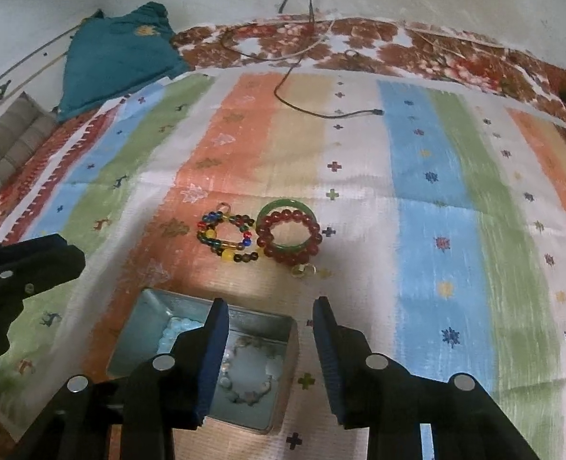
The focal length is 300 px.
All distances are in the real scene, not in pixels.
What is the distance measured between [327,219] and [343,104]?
0.290 m

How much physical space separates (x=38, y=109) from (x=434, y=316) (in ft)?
3.680

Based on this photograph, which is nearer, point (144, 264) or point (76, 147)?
point (144, 264)

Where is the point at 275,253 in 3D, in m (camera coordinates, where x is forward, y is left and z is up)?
(0.325, 0.008, -0.025)

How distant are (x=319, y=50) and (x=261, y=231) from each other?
62.4 cm

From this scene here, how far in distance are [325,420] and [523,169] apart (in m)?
0.517

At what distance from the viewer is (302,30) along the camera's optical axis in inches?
30.41

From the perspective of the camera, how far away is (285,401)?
0.215m

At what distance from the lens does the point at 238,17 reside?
846 millimetres

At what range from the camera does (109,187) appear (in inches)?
16.90

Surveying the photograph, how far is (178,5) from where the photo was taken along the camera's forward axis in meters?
0.823

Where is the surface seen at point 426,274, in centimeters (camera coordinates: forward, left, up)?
(29.5, -15.8, -4.7)

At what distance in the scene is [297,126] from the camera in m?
0.484

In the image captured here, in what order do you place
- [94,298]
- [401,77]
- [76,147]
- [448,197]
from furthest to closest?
1. [401,77]
2. [76,147]
3. [448,197]
4. [94,298]

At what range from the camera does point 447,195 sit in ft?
1.171

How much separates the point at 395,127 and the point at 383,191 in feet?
0.558

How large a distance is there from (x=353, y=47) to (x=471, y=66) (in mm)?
351

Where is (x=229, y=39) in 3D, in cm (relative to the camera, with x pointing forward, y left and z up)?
(79.3, 16.6, 61.2)

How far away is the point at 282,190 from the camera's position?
1.280 ft

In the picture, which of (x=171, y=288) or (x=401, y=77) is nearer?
(x=171, y=288)

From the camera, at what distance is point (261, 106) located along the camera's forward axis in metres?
0.535

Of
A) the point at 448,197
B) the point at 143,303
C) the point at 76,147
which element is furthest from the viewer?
the point at 76,147

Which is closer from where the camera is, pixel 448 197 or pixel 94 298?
pixel 94 298
